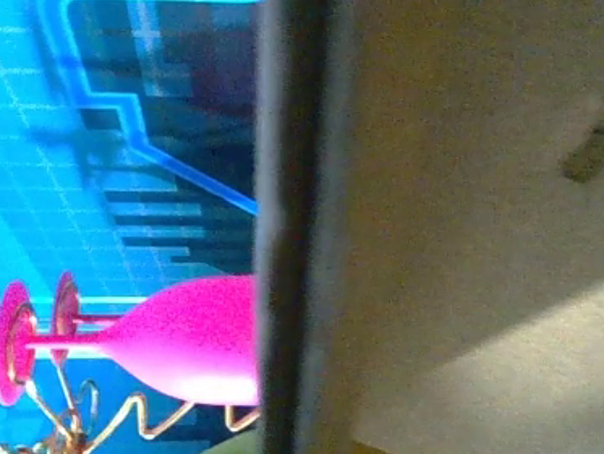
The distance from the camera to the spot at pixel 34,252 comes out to 65.9 cm.
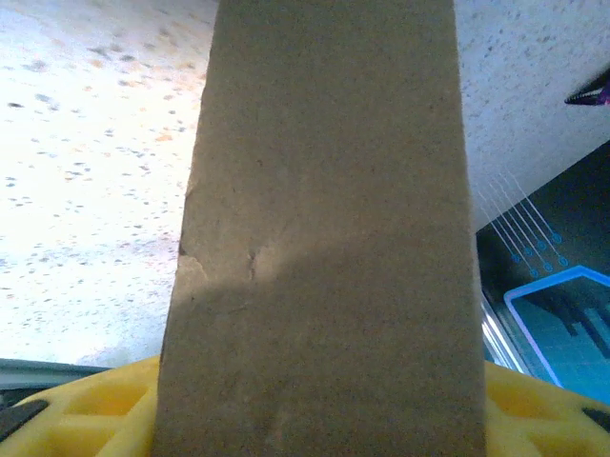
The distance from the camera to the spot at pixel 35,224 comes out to 14.5 cm.
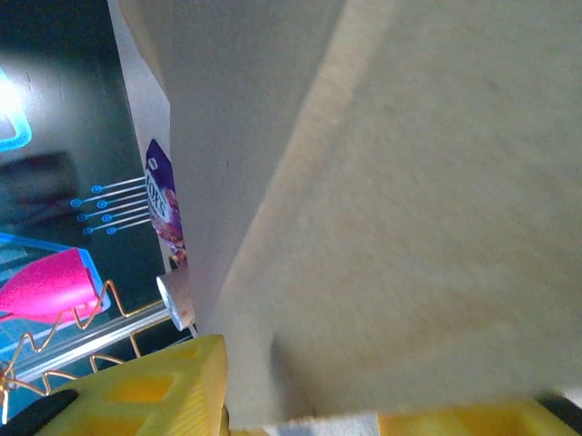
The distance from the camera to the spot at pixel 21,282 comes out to 46.0 cm.
